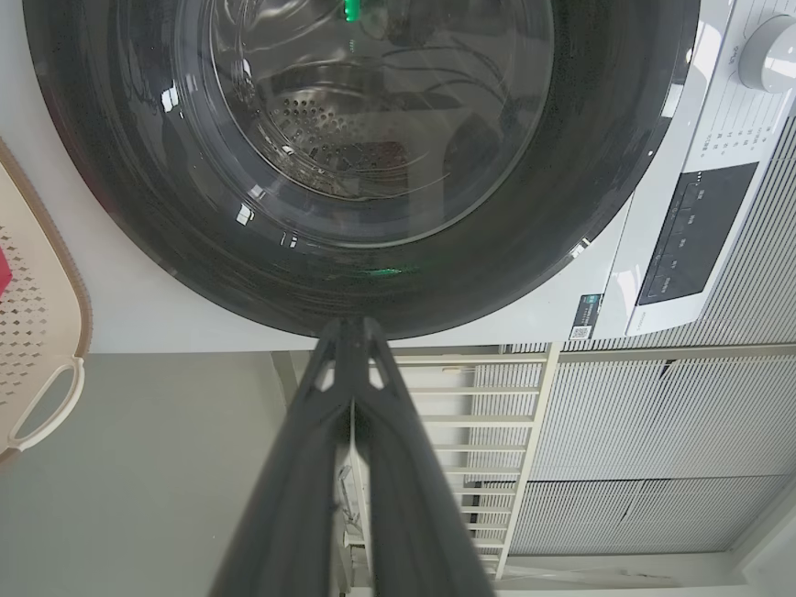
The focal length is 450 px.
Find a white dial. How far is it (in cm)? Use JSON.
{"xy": [779, 52], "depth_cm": 34.8}
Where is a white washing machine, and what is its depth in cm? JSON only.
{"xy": [429, 132], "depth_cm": 43.7}
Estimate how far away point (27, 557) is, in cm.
61.9
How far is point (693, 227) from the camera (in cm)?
44.5
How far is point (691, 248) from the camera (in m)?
0.459
